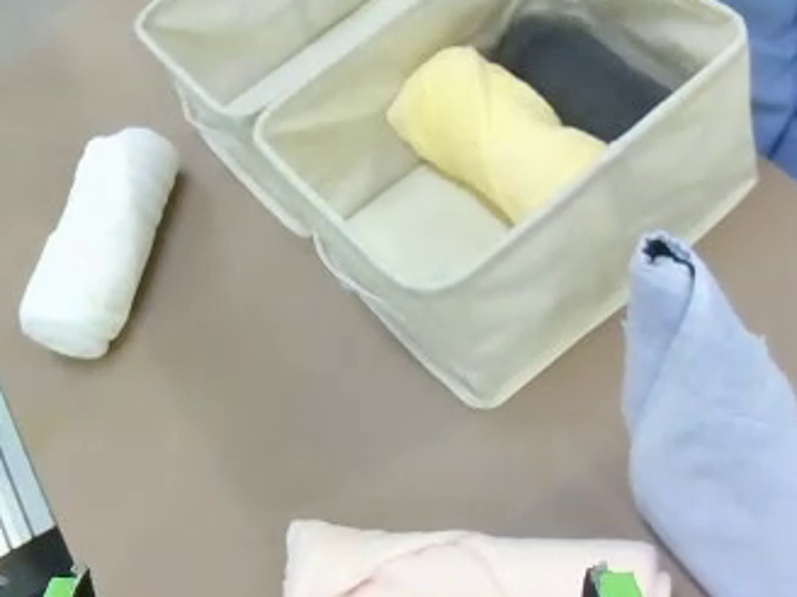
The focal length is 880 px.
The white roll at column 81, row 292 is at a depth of 679 mm.
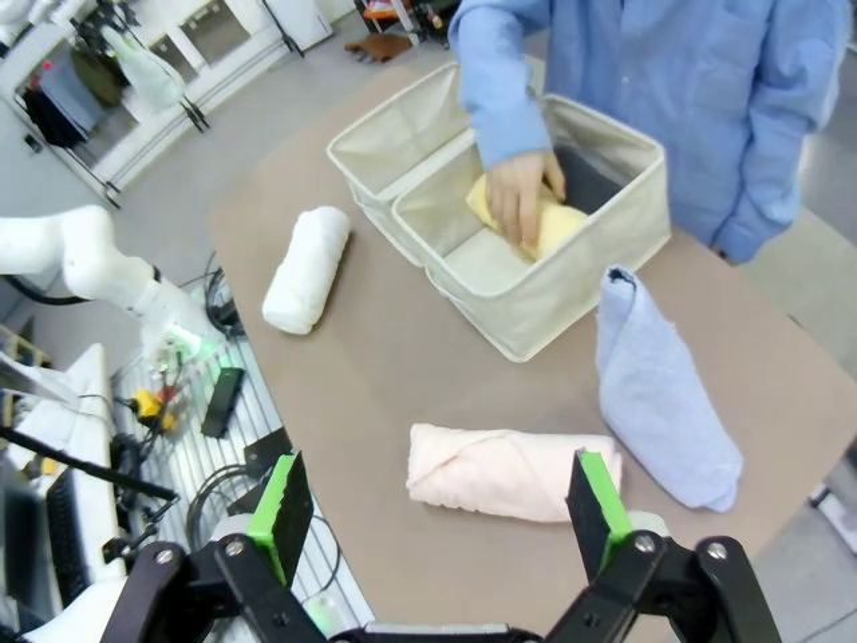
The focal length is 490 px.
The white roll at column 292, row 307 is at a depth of 673 mm.
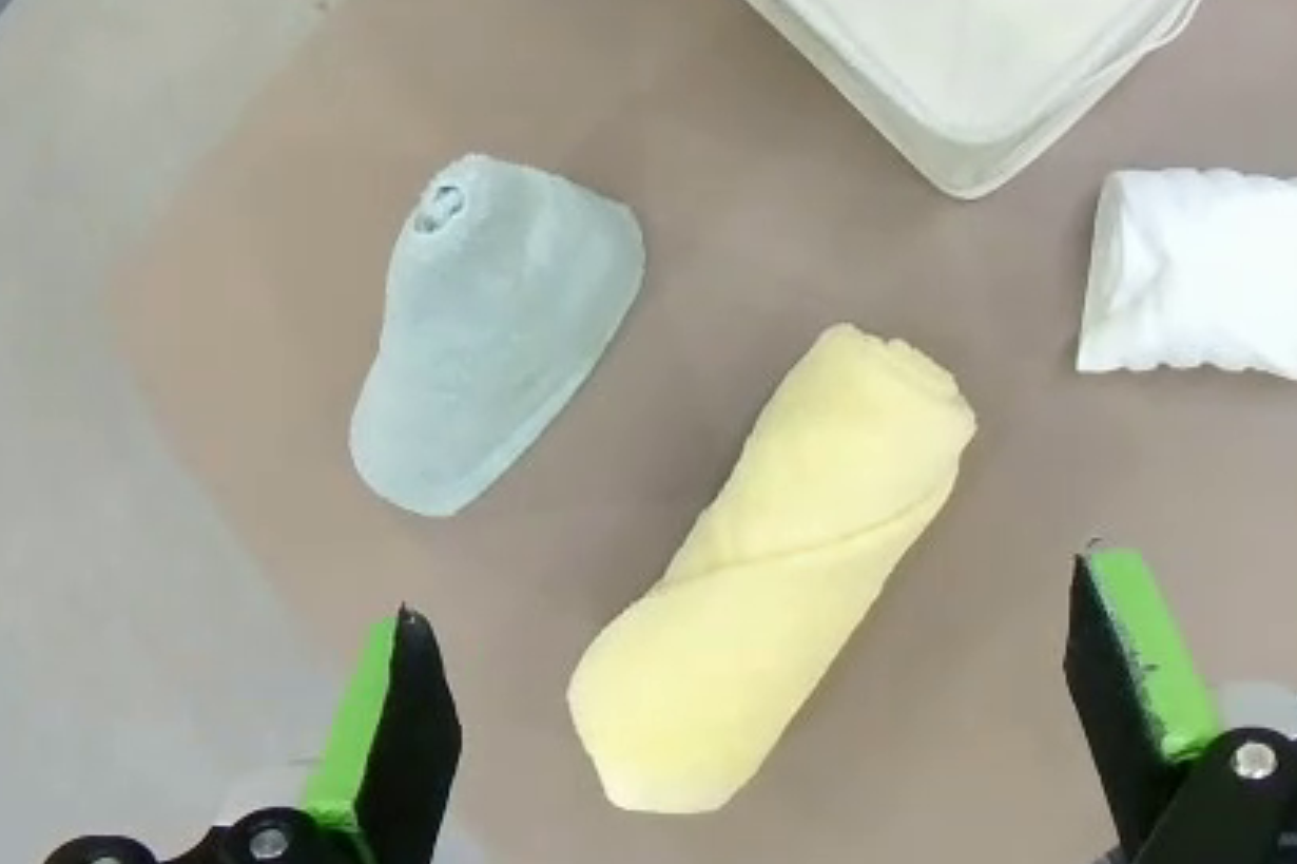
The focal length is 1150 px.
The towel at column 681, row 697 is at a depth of 469 mm.
